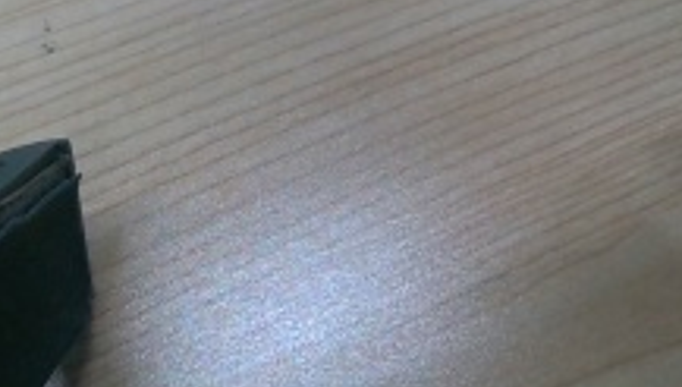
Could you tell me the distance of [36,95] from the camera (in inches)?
4.30

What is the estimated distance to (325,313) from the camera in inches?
3.84

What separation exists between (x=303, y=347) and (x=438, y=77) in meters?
0.05

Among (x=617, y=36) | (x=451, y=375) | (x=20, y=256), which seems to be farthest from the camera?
(x=617, y=36)

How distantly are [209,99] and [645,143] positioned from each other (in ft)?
0.23

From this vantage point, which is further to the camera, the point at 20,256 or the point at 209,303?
the point at 209,303

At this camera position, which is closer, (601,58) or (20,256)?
(20,256)

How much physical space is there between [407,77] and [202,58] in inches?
1.33

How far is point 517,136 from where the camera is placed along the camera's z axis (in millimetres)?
108

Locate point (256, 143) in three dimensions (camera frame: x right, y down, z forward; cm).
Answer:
(-1.3, -0.8, 10.7)

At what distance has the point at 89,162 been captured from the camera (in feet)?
0.35

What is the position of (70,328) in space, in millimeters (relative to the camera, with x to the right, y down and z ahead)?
(-34, 17, 85)

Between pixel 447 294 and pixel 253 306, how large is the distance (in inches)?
1.11

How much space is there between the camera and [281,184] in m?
0.10

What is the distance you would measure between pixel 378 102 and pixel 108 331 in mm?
53

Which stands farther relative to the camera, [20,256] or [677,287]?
[677,287]

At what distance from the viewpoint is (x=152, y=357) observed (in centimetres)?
9.5

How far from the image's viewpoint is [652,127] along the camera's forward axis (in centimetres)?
10.9

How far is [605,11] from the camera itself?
4.62 inches

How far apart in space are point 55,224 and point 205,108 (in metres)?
0.04

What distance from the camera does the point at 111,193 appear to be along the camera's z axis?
10.3 cm

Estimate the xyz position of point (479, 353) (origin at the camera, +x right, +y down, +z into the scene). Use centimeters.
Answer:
(2.0, 2.3, 9.6)

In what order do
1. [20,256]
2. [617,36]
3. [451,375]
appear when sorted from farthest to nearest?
[617,36] → [451,375] → [20,256]
